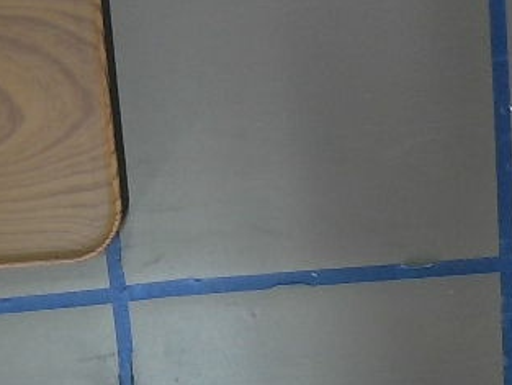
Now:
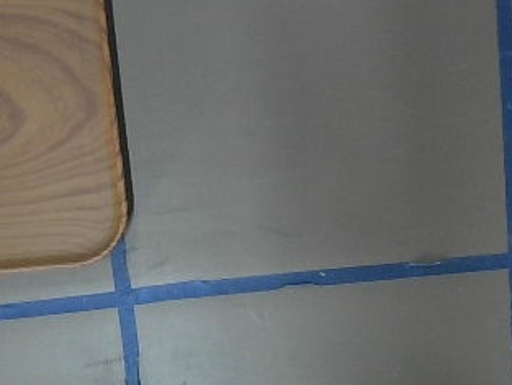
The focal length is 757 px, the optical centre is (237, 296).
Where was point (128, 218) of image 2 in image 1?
[122, 216]
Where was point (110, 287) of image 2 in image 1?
[105, 283]
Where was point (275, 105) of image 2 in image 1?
[269, 107]
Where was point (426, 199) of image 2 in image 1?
[418, 201]
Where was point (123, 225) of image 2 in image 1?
[117, 222]
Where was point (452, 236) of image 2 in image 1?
[443, 239]
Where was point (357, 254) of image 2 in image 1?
[348, 255]
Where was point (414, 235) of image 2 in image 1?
[406, 237]
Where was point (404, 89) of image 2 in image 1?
[398, 92]
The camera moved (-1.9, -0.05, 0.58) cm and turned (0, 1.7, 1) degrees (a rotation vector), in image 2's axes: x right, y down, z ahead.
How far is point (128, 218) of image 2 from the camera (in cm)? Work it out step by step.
Same point in image 1: (122, 216)
Lens distortion: small
Corrected for the turn = (122, 216) rotated by (0, -1.7, -1) degrees = (98, 218)
Shift in x = 98 - 128 = -30 px
Pixels from centre = 98 - 237 = -139 px
Depth = (focal length × move right - pixels from centre × move ahead) / shift = (757 × (-1.9) - (-139) × 0.58) / (-30) = (-1438.3 - (-80.62)) / (-30) = -1357.68 / (-30) = 45.3 cm
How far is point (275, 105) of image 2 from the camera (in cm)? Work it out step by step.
Same point in image 1: (269, 107)
Lens distortion: small
Corrected for the turn = (269, 107) rotated by (0, -1.7, -1) degrees = (243, 107)
Shift in x = 243 - 275 = -32 px
Pixels from centre = 243 - 237 = 6 px
Depth = (focal length × move right - pixels from centre × move ahead) / shift = (757 × (-1.9) - 6 × 0.58) / (-32) = (-1438.3 - 3.48) / (-32) = -1441.78 / (-32) = 45.1 cm
